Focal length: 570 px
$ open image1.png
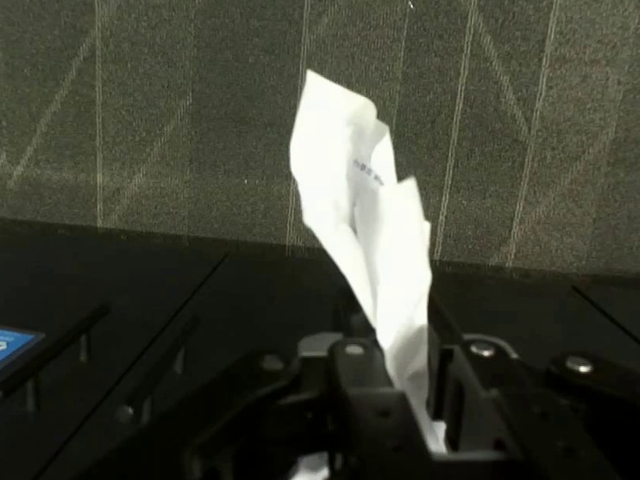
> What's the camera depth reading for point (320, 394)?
It's roughly 11.9 centimeters from the lens.
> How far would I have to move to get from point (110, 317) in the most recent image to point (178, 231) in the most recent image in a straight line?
Just about 37.0 centimeters.
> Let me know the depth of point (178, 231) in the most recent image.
It's about 89.5 centimeters away.
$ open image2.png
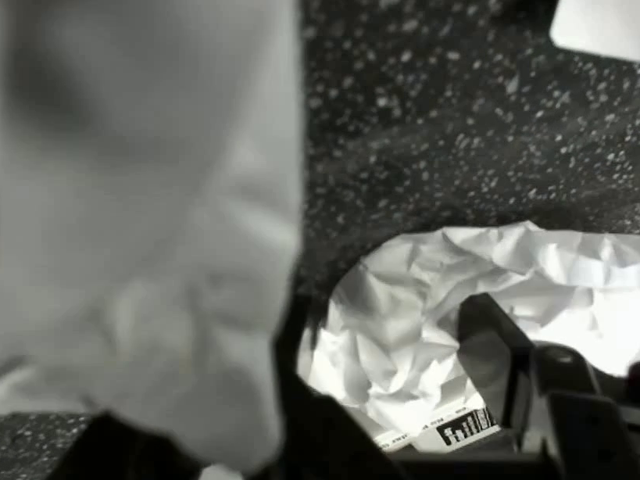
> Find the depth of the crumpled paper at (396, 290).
The depth is 16.9 centimeters.
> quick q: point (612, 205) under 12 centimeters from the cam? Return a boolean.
False
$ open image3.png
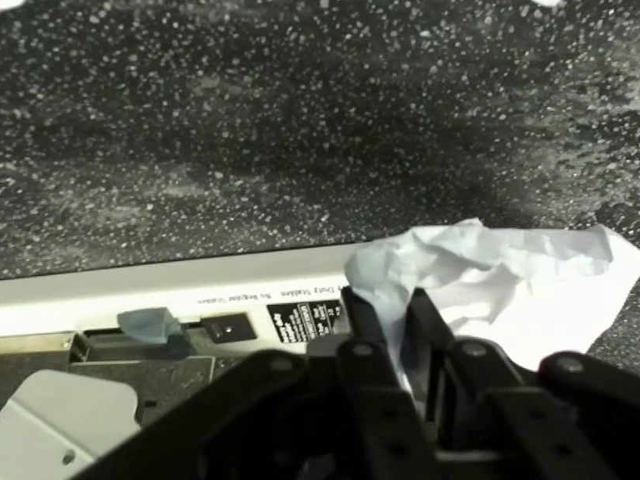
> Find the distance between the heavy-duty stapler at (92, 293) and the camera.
About 31.0 centimeters.
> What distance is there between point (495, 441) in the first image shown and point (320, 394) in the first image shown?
My estimate is 3.4 centimeters.
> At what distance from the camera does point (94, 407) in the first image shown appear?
I'd say 38.3 centimeters.
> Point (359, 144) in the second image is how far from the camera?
Depth: 12.8 centimeters.
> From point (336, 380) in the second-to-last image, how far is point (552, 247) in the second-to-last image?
I get 7.8 centimeters.
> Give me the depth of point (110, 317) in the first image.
I'd say 53.7 centimeters.
